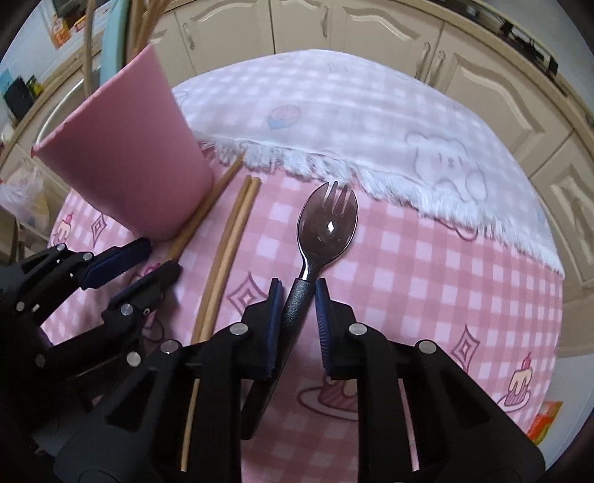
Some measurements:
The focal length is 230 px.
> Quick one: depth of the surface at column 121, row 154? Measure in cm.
7.4
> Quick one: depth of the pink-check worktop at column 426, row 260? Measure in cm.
12.9
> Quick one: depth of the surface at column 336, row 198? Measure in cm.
14.1
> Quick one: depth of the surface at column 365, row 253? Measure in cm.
13.2
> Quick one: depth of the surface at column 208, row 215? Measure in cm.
14.6
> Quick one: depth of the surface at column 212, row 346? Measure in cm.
6.6
